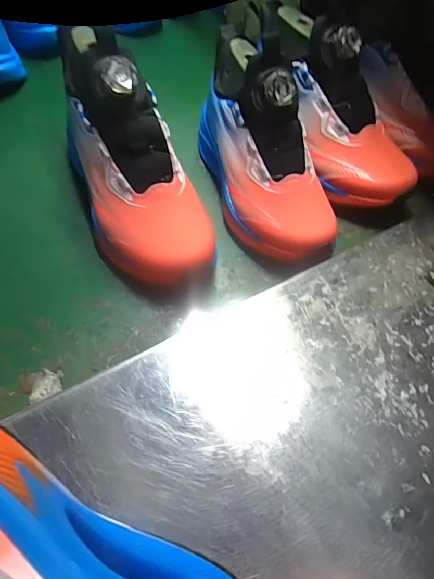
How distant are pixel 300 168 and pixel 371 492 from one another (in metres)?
0.273

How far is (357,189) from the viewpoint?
1.298ft

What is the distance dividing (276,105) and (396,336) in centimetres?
22.2

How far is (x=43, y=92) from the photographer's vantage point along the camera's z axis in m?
0.515

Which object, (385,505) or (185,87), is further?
(185,87)

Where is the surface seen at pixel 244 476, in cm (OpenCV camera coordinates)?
(1.8, 12.5, 25.6)

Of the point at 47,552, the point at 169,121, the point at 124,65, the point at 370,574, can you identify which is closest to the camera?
the point at 47,552

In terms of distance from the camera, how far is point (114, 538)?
159mm

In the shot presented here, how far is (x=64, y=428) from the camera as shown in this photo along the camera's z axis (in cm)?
26.2

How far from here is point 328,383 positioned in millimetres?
295

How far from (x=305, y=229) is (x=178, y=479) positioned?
231 mm

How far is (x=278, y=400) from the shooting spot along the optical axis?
28.6cm

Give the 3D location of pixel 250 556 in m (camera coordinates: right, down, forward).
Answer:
(0.020, 0.163, 0.234)

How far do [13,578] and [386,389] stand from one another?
0.857 ft

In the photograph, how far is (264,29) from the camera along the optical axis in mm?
436

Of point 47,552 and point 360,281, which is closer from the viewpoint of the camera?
point 47,552

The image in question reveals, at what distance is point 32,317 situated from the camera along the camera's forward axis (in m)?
0.347

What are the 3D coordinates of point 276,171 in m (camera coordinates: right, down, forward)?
(0.056, -0.111, 0.361)

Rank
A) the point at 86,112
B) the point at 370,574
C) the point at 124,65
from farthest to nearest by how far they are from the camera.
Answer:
the point at 86,112 → the point at 124,65 → the point at 370,574

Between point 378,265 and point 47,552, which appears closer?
point 47,552

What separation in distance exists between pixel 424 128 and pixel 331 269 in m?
0.234

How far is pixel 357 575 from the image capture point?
23.1cm

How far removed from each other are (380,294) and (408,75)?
0.894 ft
